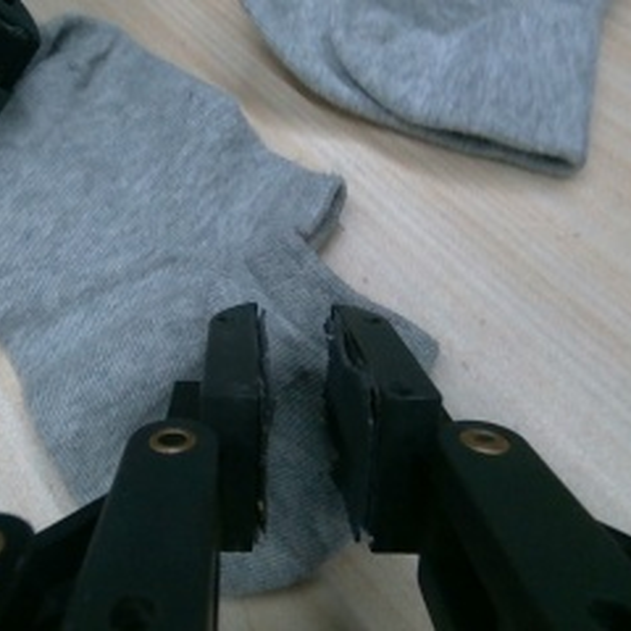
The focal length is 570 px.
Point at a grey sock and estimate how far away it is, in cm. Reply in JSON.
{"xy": [119, 219], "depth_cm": 12.1}
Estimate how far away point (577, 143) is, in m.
0.125
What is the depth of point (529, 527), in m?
0.054
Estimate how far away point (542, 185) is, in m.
0.132
